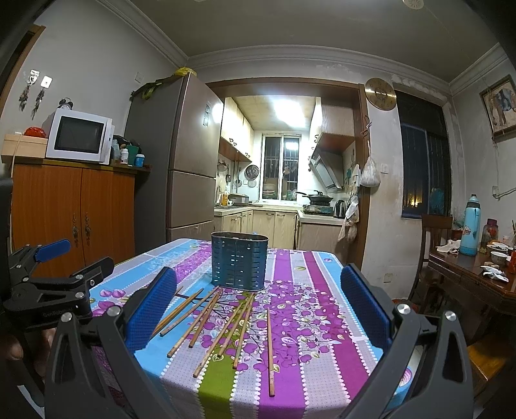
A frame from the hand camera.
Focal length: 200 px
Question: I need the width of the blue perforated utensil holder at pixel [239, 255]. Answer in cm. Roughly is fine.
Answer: 14 cm

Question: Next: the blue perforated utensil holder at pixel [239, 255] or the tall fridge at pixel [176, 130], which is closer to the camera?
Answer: the blue perforated utensil holder

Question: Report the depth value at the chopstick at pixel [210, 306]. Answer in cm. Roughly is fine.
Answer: 40 cm

